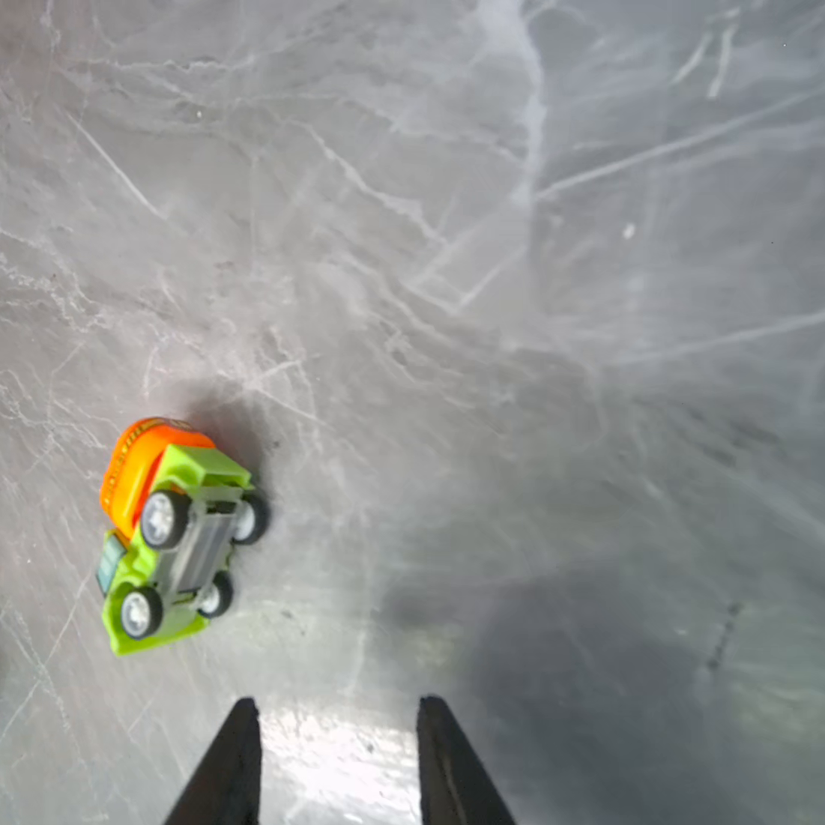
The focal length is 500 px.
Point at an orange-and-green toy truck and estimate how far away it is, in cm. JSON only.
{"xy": [183, 507], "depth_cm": 11.5}
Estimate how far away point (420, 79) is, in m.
0.127
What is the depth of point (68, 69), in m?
0.187
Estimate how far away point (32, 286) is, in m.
0.188
